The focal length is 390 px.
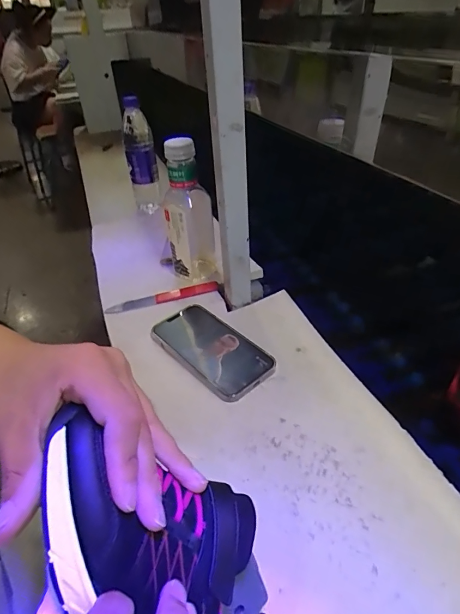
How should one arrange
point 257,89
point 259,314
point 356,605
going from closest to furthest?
point 356,605 → point 259,314 → point 257,89

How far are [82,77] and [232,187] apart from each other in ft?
4.80

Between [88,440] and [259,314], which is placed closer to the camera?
[88,440]

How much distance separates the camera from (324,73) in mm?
514

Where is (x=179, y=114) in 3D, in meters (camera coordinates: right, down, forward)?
(-0.177, -0.678, 1.386)

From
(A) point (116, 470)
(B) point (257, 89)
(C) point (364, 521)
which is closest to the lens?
(A) point (116, 470)

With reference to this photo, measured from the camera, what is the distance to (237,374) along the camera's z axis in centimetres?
45.0

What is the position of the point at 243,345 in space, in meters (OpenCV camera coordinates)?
(0.017, 0.048, 0.491)

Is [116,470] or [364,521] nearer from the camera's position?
[116,470]

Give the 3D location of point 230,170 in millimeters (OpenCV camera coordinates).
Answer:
(0, -156, 450)

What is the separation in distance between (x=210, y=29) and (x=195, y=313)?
1.063 ft

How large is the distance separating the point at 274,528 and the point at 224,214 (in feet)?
1.10

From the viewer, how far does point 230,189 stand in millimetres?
461

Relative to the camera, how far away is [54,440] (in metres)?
0.21

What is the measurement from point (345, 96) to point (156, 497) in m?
0.53

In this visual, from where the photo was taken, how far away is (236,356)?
47.8 cm

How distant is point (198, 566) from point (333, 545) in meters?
0.14

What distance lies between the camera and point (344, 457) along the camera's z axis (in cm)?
37.5

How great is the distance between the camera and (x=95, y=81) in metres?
1.54

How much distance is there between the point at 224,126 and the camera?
0.42m

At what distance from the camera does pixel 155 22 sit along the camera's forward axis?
3.642 feet

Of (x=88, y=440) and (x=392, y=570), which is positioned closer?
(x=88, y=440)

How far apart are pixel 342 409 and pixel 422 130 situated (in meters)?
1.01
